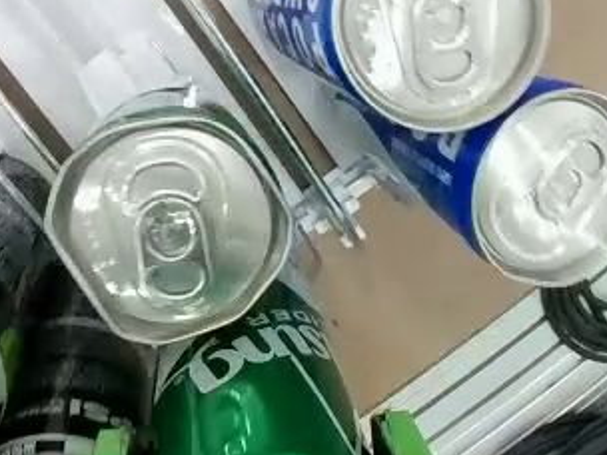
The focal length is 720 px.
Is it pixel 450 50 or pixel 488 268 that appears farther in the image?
pixel 488 268

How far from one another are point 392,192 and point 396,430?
0.185m

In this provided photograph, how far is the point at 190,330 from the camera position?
154 mm

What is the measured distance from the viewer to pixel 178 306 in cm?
15.2

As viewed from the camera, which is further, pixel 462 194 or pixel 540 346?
pixel 540 346

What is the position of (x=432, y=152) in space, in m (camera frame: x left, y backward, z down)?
(-0.034, -0.187, -0.020)

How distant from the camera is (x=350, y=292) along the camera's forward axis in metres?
0.328

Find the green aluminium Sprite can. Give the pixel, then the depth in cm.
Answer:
[242,402], 13.8 cm

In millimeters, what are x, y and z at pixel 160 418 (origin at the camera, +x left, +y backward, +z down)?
(31, -150, 41)

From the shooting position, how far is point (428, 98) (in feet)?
0.513

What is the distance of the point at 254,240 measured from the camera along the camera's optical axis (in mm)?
152

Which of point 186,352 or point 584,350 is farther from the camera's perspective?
point 584,350

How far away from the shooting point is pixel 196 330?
0.508 ft

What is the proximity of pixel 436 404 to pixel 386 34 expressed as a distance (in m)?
0.433

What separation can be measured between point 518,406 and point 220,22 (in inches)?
16.38

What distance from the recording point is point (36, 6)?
25.3 cm

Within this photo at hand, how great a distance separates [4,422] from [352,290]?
185 mm

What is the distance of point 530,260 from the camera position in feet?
0.580
